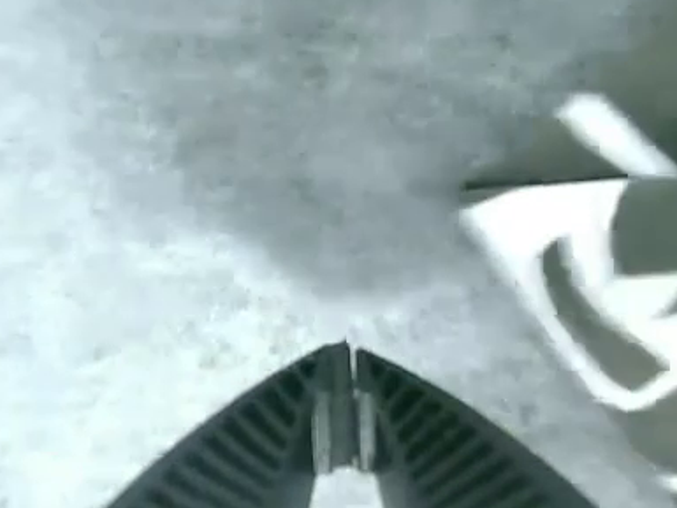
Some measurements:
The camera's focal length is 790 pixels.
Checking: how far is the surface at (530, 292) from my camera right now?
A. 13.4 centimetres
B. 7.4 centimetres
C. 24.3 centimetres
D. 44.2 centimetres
A
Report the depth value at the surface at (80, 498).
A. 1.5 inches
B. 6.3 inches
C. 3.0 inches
B
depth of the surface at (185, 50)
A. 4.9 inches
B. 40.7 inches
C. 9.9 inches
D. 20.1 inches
A
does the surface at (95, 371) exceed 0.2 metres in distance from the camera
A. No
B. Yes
A
